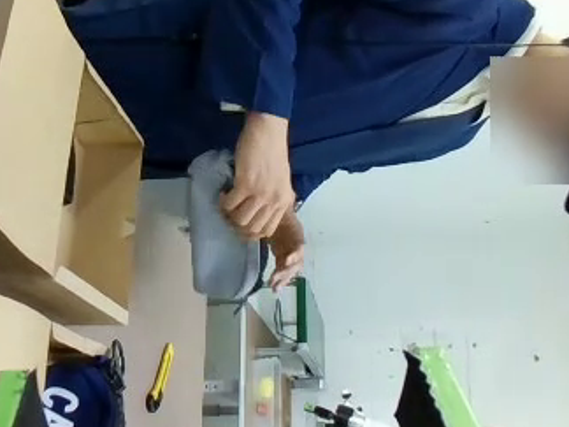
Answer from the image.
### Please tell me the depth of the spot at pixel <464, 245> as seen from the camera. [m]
3.68

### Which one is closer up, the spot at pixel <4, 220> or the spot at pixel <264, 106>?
spot at pixel <4, 220>

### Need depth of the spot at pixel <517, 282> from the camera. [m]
3.52

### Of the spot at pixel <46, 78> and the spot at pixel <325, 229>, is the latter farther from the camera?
Yes.

